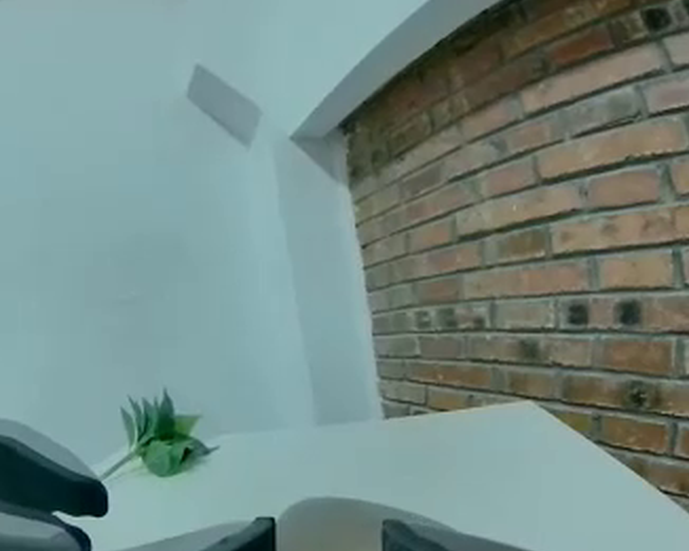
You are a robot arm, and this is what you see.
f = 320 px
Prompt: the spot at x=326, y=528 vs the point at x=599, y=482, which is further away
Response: the point at x=599, y=482

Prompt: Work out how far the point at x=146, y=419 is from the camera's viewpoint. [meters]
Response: 0.423 metres

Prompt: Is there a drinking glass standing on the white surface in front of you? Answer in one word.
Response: No

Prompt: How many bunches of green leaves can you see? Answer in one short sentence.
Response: I can see one bunch of green leaves.

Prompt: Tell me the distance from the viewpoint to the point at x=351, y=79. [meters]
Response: 0.645 metres

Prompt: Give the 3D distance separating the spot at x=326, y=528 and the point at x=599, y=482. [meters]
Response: 0.282 metres

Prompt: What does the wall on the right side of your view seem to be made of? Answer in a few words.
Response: Bricks and mortar

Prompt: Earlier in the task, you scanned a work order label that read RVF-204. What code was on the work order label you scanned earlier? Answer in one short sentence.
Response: The work order label read RVF-204.

